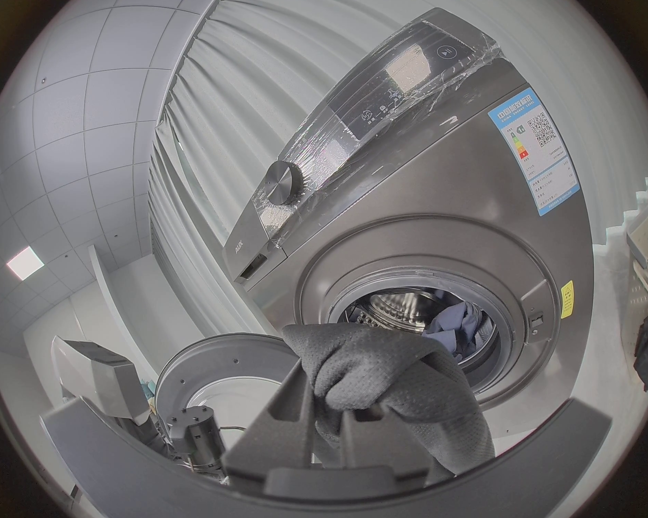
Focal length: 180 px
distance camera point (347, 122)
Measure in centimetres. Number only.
15.8
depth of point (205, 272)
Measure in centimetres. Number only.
148.8
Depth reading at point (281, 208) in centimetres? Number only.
24.4
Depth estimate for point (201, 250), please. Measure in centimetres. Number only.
133.6
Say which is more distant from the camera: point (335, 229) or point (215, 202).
point (215, 202)
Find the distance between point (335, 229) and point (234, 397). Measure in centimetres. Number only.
36.9
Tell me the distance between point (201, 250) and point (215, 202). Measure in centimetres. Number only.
46.0
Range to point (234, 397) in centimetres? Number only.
27.4
